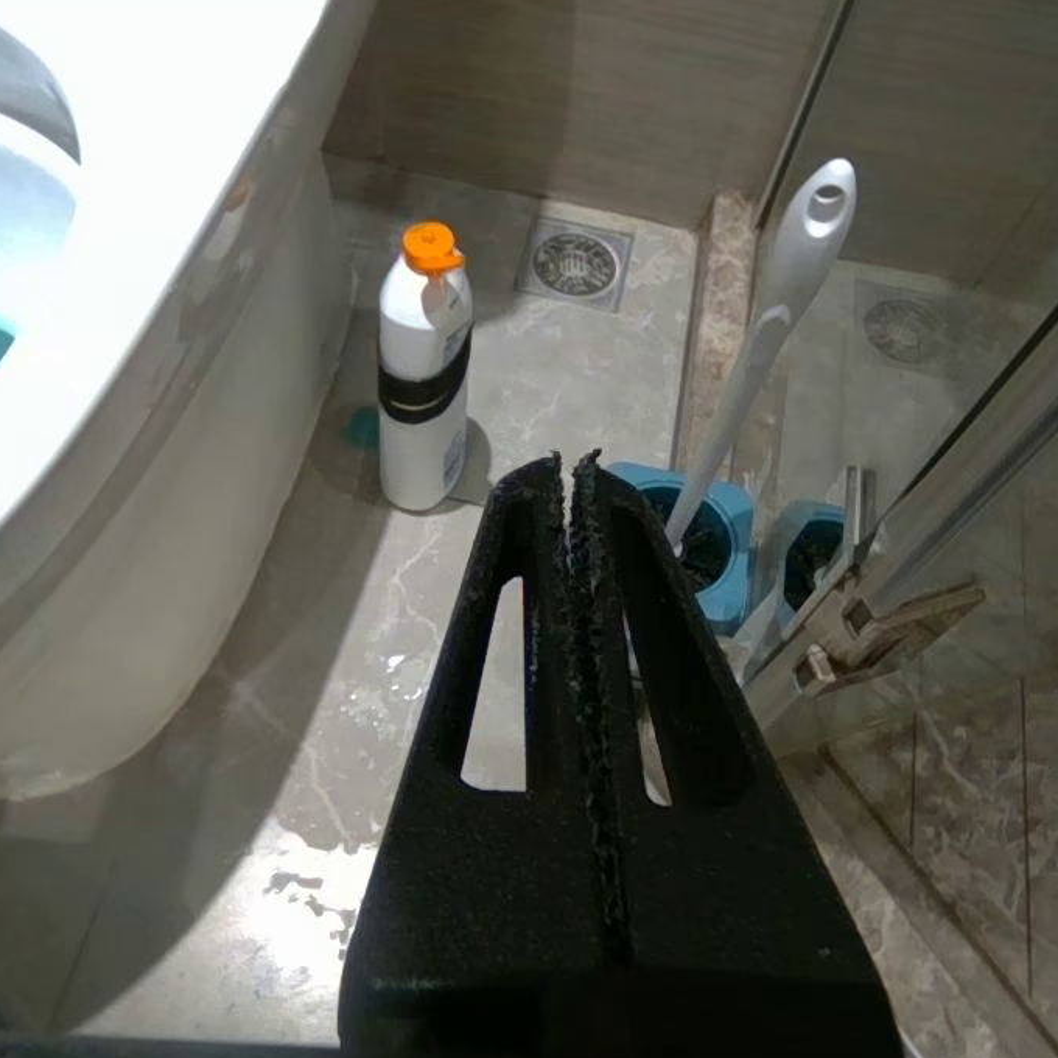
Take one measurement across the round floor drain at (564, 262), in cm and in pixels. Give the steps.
Real span ≈ 7.8 cm
Edges: (533, 254), (616, 275)
Span in the image = √((616 − 533)² + (275 − 254)²) = 86 px
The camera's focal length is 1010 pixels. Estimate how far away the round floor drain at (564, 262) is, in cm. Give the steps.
Depth = focal length × real span / span in the image = 1010 × 7.8 / 86 = 91.6 cm
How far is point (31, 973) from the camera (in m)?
0.616
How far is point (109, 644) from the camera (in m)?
0.587
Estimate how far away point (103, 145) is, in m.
0.424
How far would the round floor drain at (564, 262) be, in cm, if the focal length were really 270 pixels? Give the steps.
Depth = focal length × real span / span in the image = 270 × 7.8 / 86 = 24.5 cm
